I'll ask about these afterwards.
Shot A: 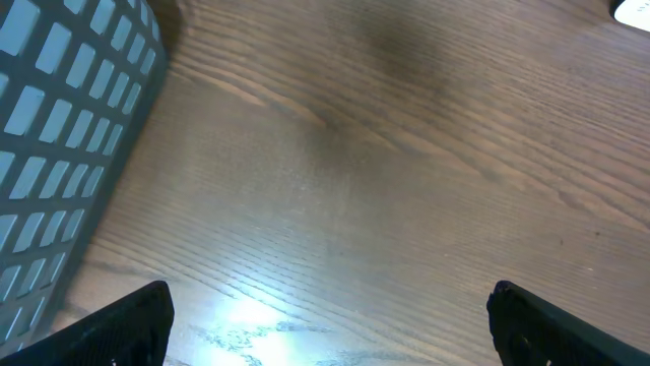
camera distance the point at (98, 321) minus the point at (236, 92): -25.5 cm
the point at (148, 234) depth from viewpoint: 31.0 cm
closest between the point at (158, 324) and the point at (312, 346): the point at (158, 324)
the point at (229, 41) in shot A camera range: 32.8 cm
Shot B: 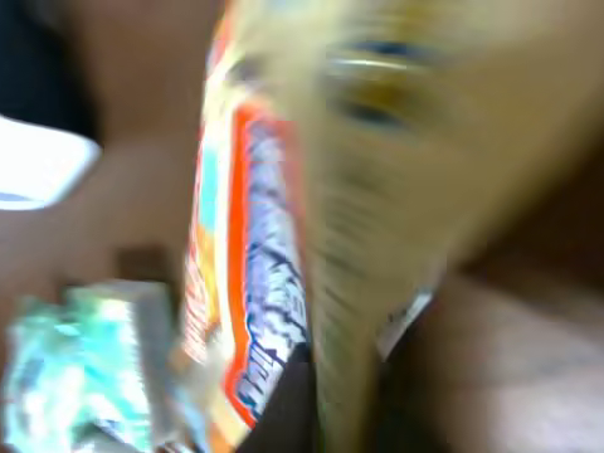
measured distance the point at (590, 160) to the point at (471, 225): 3.2 cm
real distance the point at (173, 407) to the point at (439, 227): 15.6 cm
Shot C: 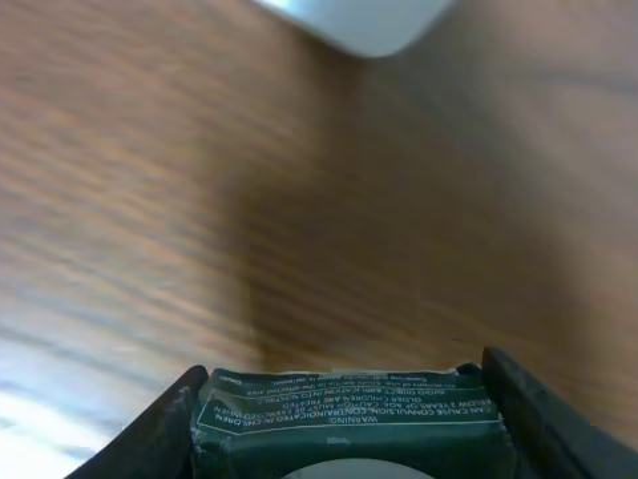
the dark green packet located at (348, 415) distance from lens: 7.4 cm
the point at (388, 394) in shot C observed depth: 7.8 cm
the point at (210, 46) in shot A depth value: 32.7 cm
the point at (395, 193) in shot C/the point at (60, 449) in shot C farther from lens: the point at (395, 193) in shot C
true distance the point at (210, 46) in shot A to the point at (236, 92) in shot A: 5.4 cm
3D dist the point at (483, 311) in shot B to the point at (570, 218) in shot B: 3.5 cm
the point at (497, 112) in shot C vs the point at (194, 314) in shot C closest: the point at (194, 314) in shot C
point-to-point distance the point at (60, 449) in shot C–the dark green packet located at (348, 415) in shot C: 11.6 cm
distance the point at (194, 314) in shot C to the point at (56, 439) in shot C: 5.7 cm
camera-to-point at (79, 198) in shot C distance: 14.3 cm
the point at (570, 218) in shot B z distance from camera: 9.6 cm
